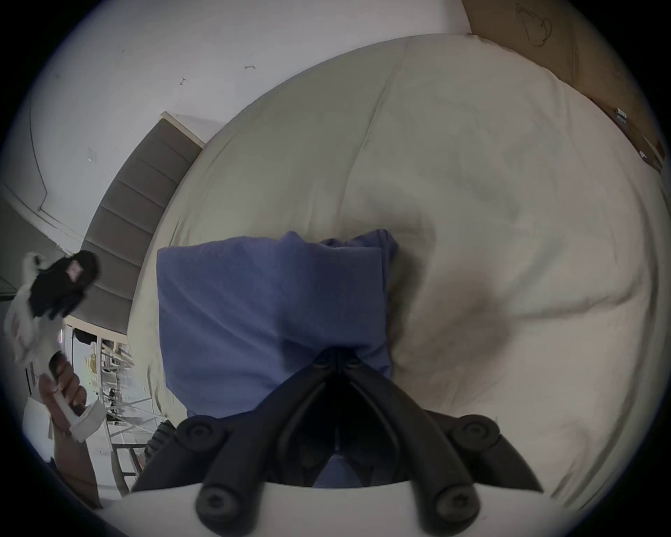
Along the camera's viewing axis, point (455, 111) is 12.8 cm out.
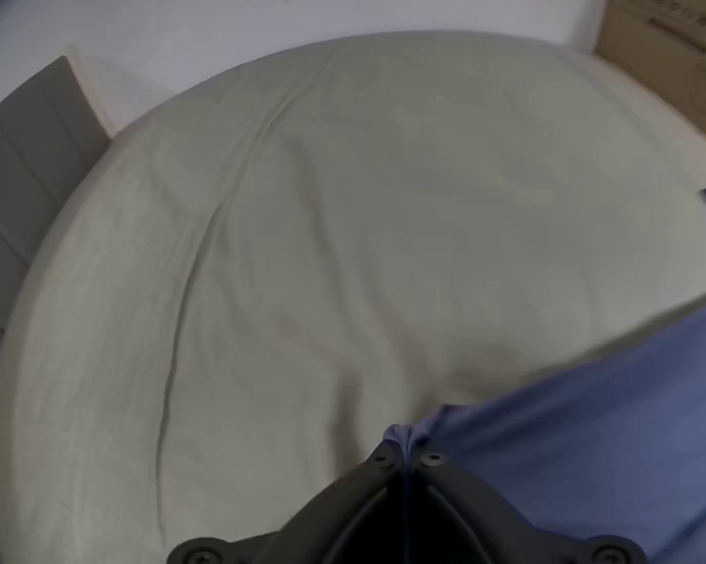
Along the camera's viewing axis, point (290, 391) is 13.4 cm out.
